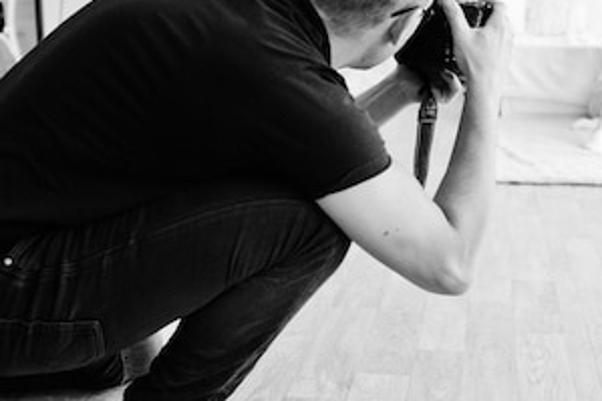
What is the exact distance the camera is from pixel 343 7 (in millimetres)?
1267

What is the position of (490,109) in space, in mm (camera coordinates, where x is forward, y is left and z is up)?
(1327, -244, 116)

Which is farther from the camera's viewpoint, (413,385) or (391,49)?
(413,385)

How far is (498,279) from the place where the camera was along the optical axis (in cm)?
249

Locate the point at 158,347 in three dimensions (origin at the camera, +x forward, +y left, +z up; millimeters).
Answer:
(1938, 253, -262)

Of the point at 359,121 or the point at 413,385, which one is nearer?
the point at 359,121

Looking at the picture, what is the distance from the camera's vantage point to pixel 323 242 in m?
1.30

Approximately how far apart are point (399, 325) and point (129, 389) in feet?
2.85

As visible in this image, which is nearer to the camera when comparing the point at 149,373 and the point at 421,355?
the point at 149,373

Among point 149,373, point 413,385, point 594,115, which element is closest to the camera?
point 149,373

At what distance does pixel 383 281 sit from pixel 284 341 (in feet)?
1.53

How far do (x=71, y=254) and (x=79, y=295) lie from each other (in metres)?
0.05

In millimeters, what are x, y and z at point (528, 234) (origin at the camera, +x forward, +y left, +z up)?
(2895, -638, -98)

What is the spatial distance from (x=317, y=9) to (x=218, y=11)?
152 millimetres

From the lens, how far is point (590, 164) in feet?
12.5

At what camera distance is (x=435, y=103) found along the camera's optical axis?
149 cm

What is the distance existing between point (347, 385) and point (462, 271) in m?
0.70

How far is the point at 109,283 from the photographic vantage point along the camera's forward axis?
1280mm

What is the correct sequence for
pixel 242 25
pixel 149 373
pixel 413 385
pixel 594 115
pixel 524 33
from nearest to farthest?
pixel 242 25 < pixel 149 373 < pixel 413 385 < pixel 594 115 < pixel 524 33

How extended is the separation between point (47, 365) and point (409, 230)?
19.1 inches

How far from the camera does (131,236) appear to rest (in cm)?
127

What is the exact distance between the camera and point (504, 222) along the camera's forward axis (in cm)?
304

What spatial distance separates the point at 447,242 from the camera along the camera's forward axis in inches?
48.0
